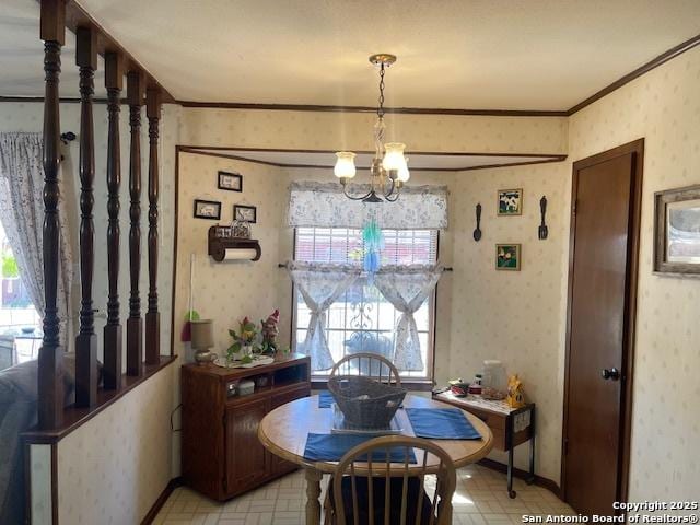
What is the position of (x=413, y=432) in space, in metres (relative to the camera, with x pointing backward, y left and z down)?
(-2.24, -0.31, 0.83)

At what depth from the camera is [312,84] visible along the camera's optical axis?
277 centimetres

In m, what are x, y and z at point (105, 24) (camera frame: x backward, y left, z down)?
(-2.06, 1.09, -1.07)

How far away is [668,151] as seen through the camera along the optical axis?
2227mm

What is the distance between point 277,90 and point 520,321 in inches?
94.0

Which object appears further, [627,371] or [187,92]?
[187,92]

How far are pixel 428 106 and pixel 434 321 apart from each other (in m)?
1.76

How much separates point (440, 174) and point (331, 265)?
119 cm

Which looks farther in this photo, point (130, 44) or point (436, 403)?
point (436, 403)

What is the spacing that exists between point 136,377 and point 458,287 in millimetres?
2498

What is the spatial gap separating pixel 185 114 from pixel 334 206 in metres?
1.33

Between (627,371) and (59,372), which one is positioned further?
(627,371)

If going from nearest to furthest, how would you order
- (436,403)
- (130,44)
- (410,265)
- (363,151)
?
1. (130,44)
2. (436,403)
3. (363,151)
4. (410,265)

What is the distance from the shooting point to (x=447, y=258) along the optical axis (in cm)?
389

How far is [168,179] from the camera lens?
3092 mm

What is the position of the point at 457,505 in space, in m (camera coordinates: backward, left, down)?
(-3.04, -0.71, 1.61)

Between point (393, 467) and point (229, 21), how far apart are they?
201 cm

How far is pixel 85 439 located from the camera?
2.00 meters

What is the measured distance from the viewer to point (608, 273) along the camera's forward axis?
2.69 metres

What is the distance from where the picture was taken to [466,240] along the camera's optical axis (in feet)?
12.4

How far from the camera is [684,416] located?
207cm

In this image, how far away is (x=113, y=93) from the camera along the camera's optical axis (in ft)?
7.62

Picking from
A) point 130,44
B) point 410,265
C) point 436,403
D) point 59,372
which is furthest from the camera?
point 410,265
